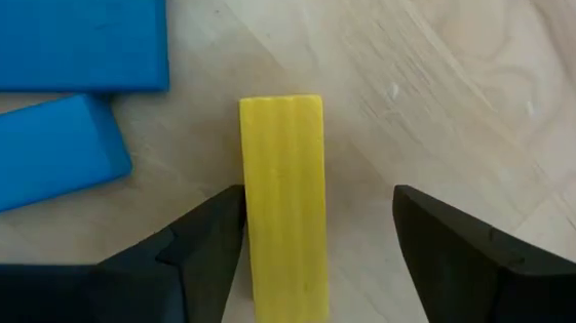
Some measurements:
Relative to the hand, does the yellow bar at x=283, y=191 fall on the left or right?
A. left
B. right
A
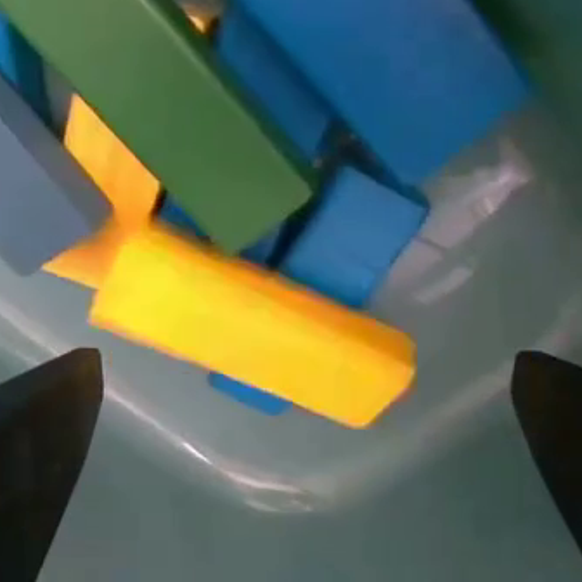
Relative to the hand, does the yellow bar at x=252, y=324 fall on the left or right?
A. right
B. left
B
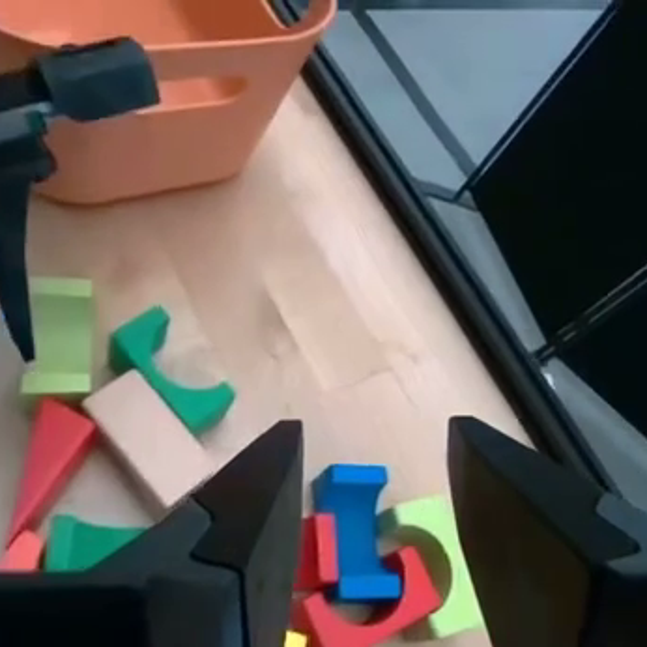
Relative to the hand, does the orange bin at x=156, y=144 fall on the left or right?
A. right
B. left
B
